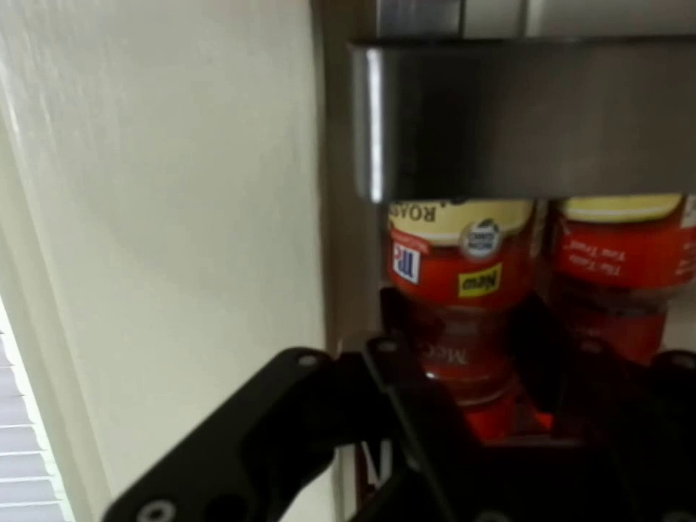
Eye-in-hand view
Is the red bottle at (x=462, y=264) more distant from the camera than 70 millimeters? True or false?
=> True
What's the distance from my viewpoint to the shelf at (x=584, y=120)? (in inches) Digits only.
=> 3.4
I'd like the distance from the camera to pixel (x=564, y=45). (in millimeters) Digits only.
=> 82
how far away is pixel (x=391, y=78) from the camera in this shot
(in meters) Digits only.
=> 0.083
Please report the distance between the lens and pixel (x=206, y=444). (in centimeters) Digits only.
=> 9.3
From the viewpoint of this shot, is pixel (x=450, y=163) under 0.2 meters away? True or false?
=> True
